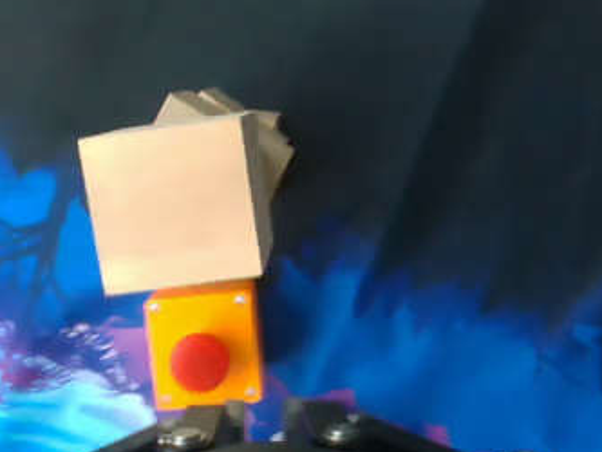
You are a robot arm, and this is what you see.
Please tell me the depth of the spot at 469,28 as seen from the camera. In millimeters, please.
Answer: 564 mm
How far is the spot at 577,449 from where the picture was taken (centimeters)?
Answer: 62.8 cm
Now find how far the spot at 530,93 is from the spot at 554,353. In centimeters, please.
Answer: 19.2 cm
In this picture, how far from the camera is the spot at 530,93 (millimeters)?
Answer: 572 mm
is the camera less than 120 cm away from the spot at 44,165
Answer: Yep
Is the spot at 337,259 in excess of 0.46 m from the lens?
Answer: Yep
